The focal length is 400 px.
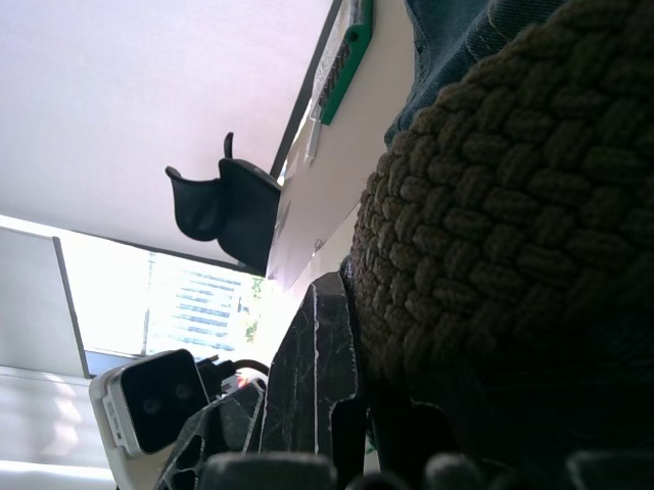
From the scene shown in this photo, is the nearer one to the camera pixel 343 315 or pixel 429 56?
pixel 343 315

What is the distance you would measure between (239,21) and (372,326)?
0.93m

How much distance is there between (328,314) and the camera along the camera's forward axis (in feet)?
0.23

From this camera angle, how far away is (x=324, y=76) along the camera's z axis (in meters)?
0.55

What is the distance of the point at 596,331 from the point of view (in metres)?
0.06

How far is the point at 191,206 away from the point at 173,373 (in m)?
0.91

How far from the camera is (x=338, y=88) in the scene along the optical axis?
508mm

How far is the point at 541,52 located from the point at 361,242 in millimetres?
41

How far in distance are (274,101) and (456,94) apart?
984 mm

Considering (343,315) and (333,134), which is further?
(333,134)

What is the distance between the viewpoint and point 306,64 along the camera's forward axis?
885 millimetres

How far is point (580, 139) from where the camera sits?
60 mm

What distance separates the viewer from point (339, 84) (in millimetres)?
501

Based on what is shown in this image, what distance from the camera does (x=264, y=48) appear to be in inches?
34.39

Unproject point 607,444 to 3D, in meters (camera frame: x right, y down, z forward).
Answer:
(0.048, 0.034, 0.068)

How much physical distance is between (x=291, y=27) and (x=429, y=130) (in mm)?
878

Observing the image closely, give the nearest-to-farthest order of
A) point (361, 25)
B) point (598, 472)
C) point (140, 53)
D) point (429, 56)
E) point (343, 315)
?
point (598, 472), point (343, 315), point (429, 56), point (361, 25), point (140, 53)

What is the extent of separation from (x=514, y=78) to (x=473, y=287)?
32 mm

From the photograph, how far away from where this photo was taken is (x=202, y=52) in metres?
0.90

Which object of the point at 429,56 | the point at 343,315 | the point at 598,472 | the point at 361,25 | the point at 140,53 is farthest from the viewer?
the point at 140,53

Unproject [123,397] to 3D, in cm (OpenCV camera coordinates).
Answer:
(-9.5, 7.1, 18.4)

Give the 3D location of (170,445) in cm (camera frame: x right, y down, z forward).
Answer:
(-7.4, 9.4, 18.5)

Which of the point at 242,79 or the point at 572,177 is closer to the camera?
the point at 572,177
